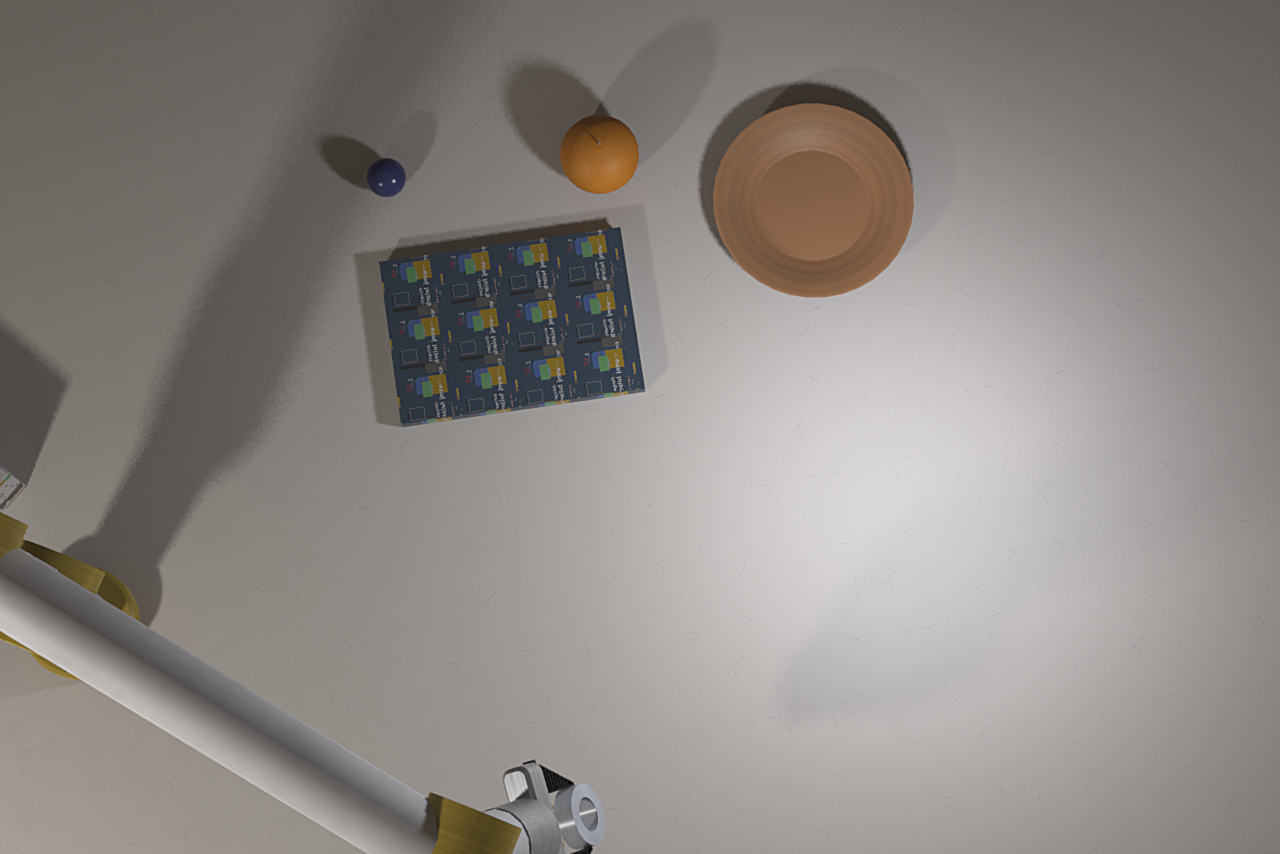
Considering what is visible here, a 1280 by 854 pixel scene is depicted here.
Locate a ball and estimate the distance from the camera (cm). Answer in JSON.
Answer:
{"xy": [386, 177], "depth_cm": 267.5}

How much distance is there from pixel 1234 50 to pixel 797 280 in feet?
1.68

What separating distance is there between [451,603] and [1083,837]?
65.5 cm

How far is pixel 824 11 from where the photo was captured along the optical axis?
9.016 feet

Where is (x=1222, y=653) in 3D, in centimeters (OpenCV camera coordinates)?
(57.1, 22.2, 262.9)

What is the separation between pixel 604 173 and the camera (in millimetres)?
2651

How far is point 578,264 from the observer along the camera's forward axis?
2.68 m

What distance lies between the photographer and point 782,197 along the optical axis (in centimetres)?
270.8

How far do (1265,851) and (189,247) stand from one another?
3.994ft

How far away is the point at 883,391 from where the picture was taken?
2.68m

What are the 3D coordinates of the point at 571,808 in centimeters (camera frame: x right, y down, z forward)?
(-6.2, 34.4, 242.2)

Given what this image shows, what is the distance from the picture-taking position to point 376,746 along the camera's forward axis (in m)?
2.61

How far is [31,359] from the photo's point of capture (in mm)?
2680

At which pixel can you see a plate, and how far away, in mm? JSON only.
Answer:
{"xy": [813, 200], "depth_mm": 2708}

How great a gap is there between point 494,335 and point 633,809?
48.7 cm

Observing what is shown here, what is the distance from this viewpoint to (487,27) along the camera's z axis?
9.004ft
